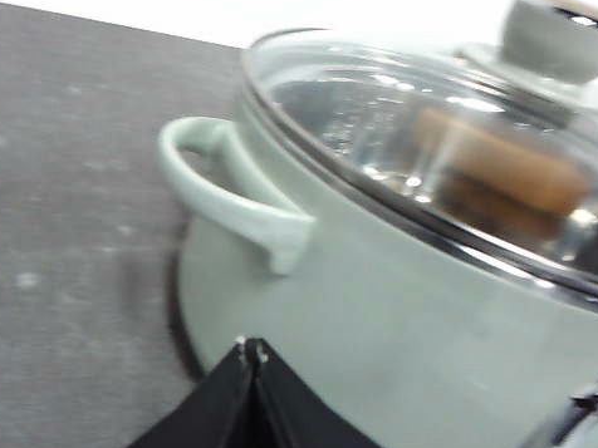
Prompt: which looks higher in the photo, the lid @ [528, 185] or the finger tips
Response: The lid @ [528, 185].

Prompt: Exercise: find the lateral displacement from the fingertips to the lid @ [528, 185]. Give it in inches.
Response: Right 5.9in.

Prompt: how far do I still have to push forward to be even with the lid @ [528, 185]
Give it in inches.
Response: Approximately 7.4in.

